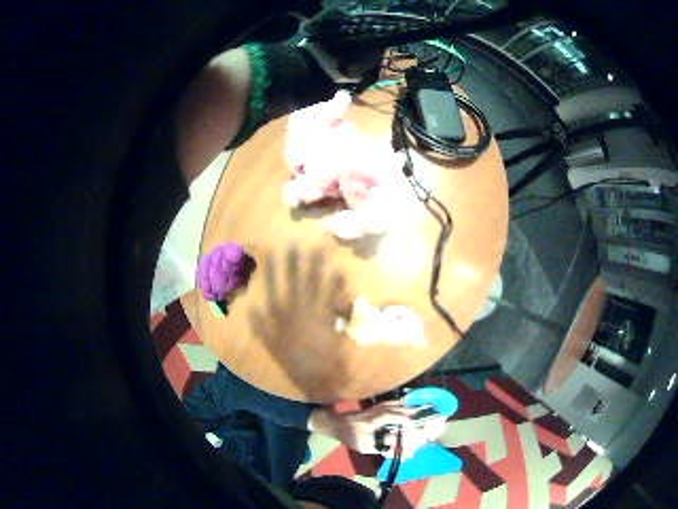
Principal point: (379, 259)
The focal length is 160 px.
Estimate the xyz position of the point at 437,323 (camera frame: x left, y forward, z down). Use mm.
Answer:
(-96, 245, 104)

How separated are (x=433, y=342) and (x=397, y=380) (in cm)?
10.2

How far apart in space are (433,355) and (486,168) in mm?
345

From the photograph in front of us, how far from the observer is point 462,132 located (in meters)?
0.18

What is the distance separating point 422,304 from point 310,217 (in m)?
0.21

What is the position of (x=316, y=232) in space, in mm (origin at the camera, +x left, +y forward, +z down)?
(86, 210, -38)

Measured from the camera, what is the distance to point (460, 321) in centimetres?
24.7

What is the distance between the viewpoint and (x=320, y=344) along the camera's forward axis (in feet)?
0.75

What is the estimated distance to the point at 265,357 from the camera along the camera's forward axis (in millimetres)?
221

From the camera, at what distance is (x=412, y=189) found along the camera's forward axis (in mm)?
219

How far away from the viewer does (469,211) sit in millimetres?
227

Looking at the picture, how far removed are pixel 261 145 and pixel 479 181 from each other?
0.37 meters

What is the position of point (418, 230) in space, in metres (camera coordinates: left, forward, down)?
(-0.056, 0.226, -0.043)

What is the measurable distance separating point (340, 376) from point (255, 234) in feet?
0.90

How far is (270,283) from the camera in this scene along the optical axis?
212 mm

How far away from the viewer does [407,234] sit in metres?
0.23

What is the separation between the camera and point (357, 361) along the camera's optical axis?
0.24 metres

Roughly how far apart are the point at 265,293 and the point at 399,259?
0.21 m
